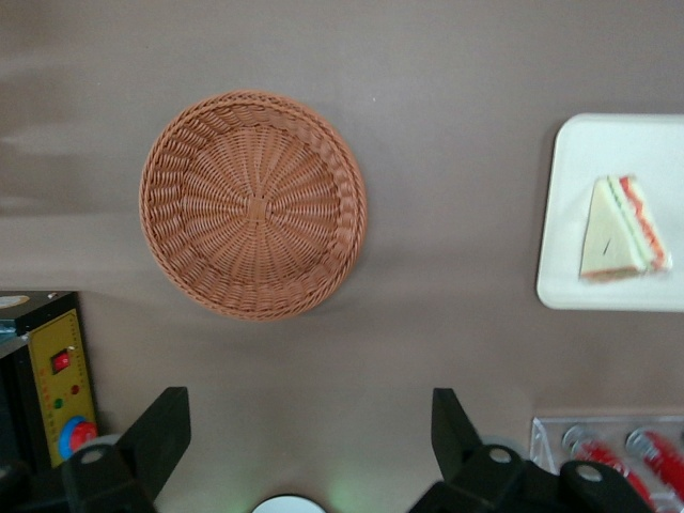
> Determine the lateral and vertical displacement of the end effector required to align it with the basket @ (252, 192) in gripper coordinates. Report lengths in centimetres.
Shift 11.0 cm left and 7.8 cm up.
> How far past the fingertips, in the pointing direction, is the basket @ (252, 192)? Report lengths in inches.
Something like 16.4 in.
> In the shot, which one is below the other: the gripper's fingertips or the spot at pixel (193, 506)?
The spot at pixel (193, 506) appears below the gripper's fingertips in the shot.
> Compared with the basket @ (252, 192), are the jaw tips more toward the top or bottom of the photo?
The jaw tips are nearer the bottom of the photo than the basket @ (252, 192).
